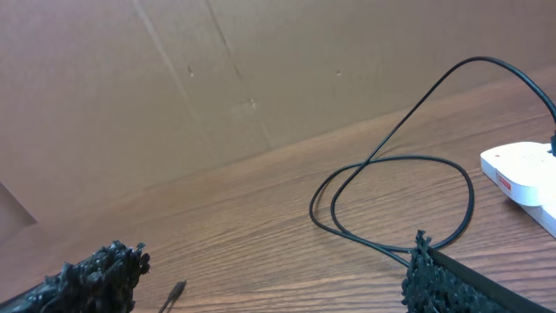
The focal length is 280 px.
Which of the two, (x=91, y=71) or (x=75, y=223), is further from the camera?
(x=75, y=223)

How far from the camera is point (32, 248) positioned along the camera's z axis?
722 mm

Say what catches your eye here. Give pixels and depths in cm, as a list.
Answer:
- socket [519, 172]: 25.7 cm

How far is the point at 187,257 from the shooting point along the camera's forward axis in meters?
0.43

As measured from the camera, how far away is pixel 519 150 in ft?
1.03

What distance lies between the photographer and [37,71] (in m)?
0.66

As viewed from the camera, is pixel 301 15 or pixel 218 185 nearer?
pixel 301 15

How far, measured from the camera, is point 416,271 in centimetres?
9.1

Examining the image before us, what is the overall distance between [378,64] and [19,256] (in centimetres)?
97.2

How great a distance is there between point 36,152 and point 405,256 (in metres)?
0.92

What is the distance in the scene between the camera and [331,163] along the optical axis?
1.663 feet

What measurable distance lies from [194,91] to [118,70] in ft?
0.58

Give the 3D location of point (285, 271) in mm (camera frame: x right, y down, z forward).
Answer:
(12, 138, 332)

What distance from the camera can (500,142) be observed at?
0.38 meters

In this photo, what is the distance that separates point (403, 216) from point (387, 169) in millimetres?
107

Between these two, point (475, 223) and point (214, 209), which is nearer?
point (475, 223)

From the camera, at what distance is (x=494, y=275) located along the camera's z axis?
0.783 feet

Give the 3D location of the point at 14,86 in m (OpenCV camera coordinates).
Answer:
(-0.636, -0.167, 0.680)
